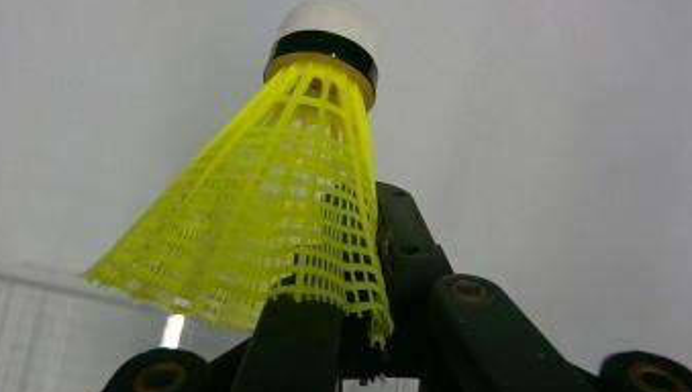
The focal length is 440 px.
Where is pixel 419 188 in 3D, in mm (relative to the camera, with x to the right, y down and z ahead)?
(43, -4, 268)

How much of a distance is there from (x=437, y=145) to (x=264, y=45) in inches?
4.98

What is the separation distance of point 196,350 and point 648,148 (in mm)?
291

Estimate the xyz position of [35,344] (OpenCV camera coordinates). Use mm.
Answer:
(-191, 91, 258)

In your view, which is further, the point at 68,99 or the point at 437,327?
the point at 68,99

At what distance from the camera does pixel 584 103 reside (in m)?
0.27

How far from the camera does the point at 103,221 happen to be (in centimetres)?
26.8

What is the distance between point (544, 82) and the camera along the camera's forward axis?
0.28m

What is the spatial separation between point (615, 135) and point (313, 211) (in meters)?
0.25

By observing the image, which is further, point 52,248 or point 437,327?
point 52,248

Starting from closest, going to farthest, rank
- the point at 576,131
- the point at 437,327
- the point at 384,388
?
the point at 437,327, the point at 384,388, the point at 576,131

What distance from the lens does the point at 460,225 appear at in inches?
10.40

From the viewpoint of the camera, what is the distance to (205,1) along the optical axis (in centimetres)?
28.9

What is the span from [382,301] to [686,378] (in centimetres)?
4.2

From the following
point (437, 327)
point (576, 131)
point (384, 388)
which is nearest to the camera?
point (437, 327)

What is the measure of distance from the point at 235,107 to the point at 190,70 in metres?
0.04

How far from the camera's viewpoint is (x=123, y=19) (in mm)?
288

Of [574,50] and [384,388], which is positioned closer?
[384,388]

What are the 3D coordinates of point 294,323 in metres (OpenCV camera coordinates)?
(-0.008, 0.019, 0.066)

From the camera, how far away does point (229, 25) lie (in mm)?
286

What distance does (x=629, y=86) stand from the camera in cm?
27.4

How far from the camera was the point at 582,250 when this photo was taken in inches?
10.27

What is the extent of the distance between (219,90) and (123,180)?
3.27 inches
